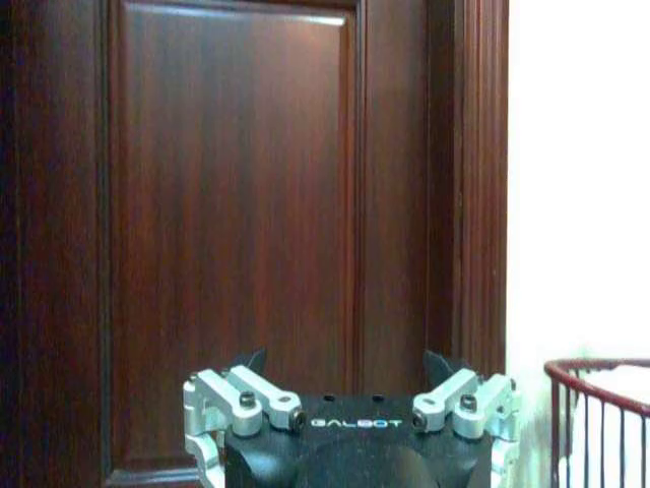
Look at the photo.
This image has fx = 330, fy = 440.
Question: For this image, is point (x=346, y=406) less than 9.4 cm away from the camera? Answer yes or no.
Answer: No

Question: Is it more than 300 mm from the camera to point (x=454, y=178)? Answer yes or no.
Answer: Yes

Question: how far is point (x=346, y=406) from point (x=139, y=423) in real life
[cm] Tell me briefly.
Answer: The distance of point (x=139, y=423) from point (x=346, y=406) is about 55.3 cm.

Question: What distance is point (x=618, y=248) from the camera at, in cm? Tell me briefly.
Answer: Point (x=618, y=248) sits 52.6 cm from the camera.

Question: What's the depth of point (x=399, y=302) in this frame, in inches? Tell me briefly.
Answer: The range from the camera to point (x=399, y=302) is 23.2 in.

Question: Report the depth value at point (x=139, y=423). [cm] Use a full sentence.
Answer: Relative to the camera, point (x=139, y=423) sits at a depth of 54.4 cm.

